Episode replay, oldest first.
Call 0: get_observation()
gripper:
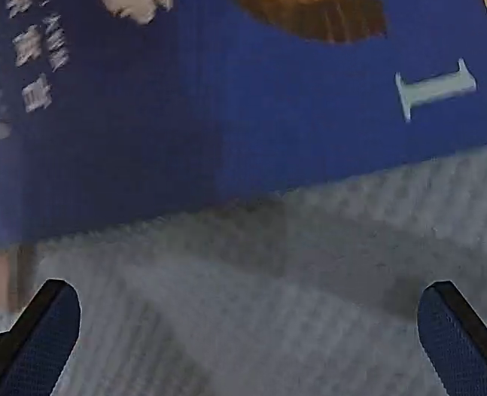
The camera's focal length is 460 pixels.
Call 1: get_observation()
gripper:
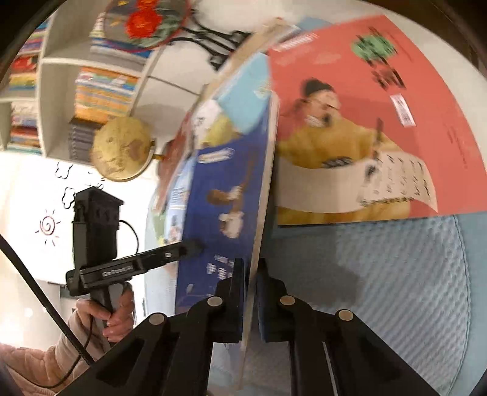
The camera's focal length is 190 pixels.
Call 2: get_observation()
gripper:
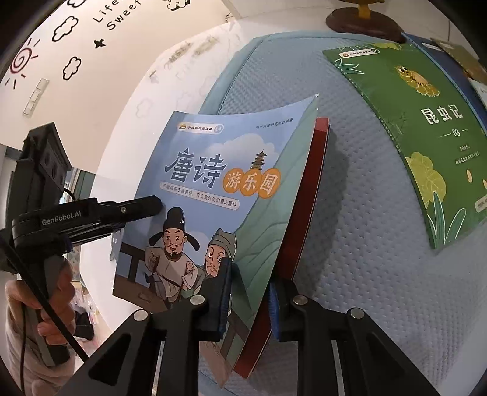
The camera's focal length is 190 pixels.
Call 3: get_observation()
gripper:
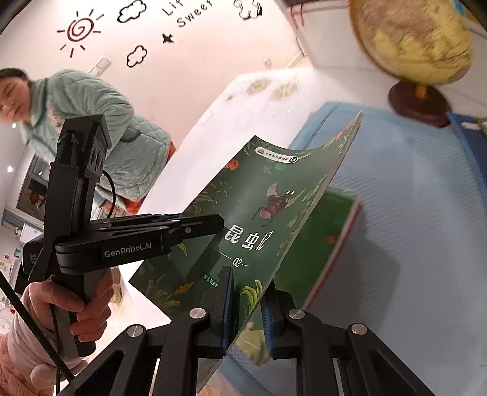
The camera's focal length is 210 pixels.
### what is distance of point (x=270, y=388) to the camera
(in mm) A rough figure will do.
166

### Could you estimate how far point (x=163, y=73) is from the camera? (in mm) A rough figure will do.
1110

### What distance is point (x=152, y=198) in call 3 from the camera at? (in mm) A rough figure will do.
555

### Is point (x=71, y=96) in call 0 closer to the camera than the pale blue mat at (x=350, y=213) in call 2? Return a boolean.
false

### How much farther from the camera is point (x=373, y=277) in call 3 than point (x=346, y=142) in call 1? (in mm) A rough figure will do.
60

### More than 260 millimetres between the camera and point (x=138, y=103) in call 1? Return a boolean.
true

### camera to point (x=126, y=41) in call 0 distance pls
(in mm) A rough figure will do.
138

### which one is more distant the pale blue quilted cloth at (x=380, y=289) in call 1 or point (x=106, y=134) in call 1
point (x=106, y=134) in call 1

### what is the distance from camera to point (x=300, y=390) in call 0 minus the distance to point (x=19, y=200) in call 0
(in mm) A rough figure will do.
-28

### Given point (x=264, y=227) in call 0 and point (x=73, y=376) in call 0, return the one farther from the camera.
point (x=73, y=376) in call 0

